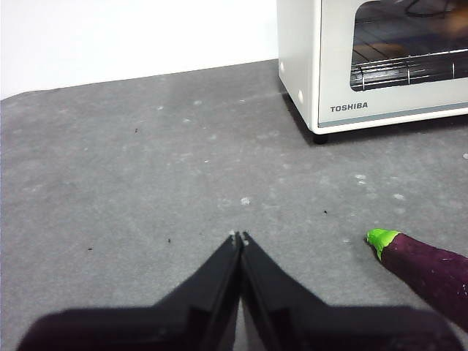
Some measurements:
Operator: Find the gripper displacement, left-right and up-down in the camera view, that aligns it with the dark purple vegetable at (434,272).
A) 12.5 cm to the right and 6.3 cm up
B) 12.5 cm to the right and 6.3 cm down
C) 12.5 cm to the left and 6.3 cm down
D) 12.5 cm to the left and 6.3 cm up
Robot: B)
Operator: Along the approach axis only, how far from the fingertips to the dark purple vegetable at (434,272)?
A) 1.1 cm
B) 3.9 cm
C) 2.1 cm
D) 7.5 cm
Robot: D)
